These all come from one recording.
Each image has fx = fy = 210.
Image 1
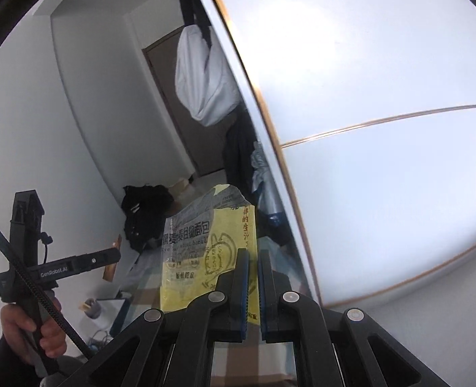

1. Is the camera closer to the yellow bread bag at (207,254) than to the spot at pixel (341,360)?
no
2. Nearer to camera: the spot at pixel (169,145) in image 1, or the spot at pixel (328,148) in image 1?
spot at pixel (328,148) in image 1
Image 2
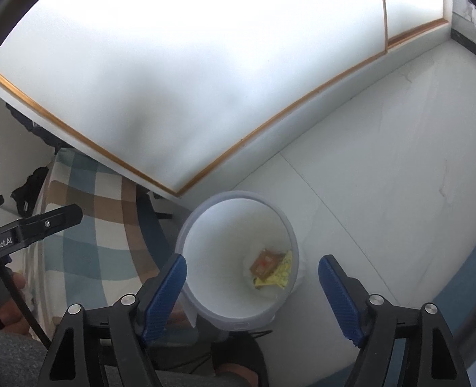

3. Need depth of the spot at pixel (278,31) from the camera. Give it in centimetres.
29.0
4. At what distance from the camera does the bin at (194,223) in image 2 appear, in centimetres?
32.3
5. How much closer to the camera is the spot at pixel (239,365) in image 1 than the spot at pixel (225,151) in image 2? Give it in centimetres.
19.8
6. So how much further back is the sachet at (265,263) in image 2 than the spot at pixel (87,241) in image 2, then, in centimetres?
15.6
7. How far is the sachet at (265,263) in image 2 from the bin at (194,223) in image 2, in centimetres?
18.2
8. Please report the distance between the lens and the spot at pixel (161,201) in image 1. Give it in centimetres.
152.2
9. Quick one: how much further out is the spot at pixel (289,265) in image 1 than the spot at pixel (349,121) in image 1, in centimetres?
25.1
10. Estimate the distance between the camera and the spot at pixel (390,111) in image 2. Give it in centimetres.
44.4
